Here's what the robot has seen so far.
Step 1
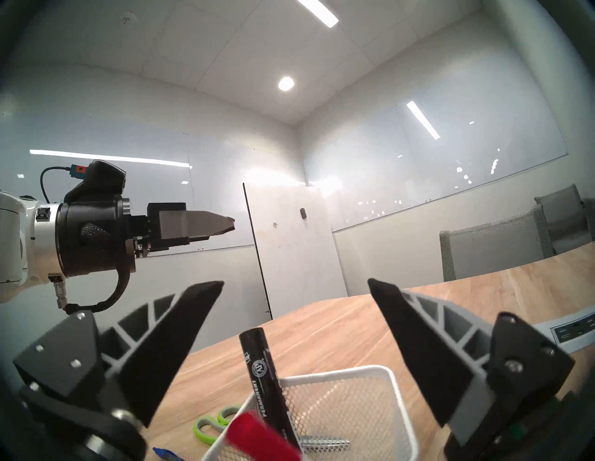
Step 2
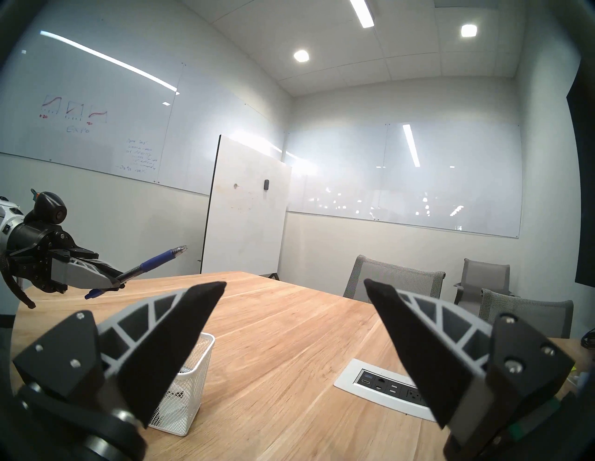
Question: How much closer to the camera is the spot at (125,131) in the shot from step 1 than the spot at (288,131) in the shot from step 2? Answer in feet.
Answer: 5.5 feet

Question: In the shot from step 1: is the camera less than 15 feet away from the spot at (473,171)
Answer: Yes

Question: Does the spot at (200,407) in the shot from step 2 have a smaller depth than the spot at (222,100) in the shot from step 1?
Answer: Yes

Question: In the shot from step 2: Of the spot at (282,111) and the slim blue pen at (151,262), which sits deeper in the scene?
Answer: The spot at (282,111)

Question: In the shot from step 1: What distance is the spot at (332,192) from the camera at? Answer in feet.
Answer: 10.3 feet

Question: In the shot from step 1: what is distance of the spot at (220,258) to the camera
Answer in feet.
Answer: 6.9 feet

